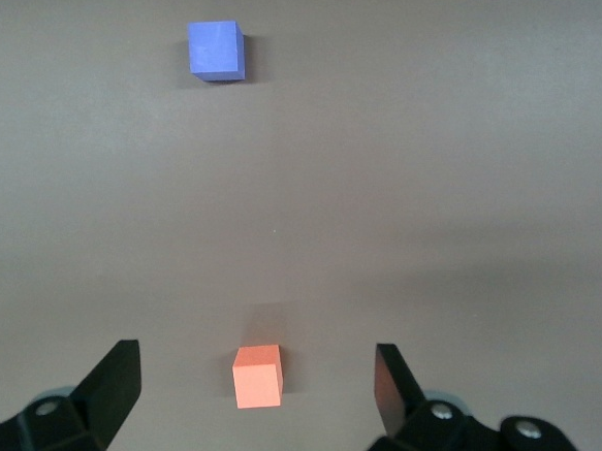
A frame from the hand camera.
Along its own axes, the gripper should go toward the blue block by 7.5 centimeters left and 22.2 centimeters up.
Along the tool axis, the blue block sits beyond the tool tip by 35.3 centimeters.
